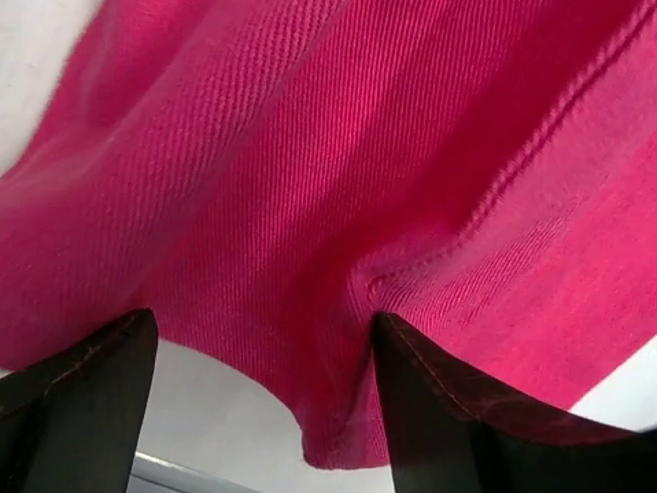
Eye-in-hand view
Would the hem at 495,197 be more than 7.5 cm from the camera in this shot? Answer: Yes
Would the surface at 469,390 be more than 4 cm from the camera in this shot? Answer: Yes
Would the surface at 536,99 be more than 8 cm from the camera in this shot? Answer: Yes
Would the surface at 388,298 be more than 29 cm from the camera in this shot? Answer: No
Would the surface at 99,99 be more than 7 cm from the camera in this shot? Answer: Yes
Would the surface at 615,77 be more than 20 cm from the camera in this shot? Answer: No
